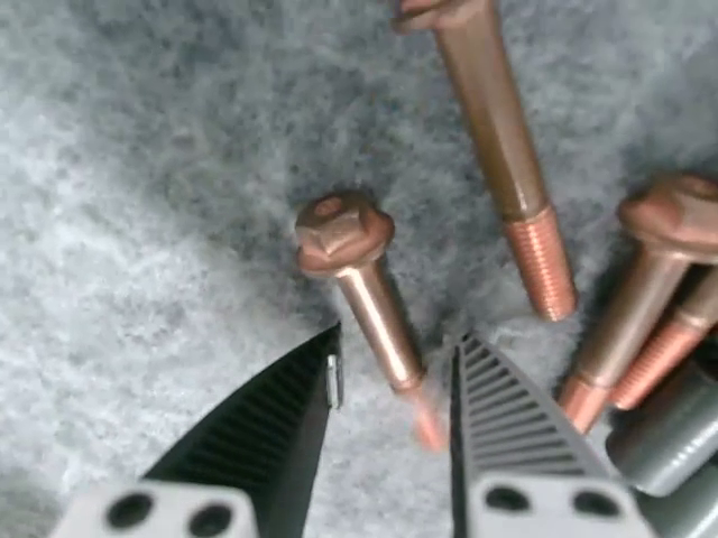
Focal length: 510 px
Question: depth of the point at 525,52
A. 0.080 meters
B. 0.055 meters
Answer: A.

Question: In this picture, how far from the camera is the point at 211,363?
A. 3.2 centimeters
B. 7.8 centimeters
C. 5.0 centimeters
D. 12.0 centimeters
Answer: D.

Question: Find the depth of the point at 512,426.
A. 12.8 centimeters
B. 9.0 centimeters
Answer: B.

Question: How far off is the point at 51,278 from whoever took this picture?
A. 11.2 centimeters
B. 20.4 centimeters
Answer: A.

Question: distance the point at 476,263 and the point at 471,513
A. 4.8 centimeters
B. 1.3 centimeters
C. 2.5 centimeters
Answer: A.

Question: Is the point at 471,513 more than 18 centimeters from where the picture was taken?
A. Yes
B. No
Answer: B.

